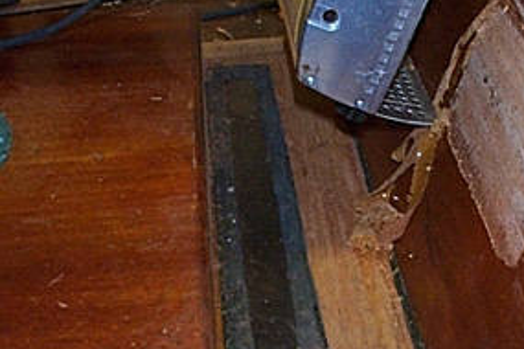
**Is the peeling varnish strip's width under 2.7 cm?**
No.

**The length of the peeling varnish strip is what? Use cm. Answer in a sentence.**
The estimate for the length of the peeling varnish strip is 26 cm.

